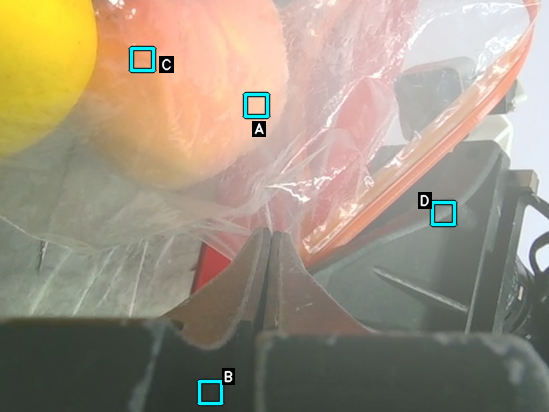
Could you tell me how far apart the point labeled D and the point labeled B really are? 152 mm
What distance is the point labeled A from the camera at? 141 mm
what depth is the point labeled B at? 50 mm
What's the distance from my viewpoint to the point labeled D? 182 mm
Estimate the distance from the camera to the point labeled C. 108 mm
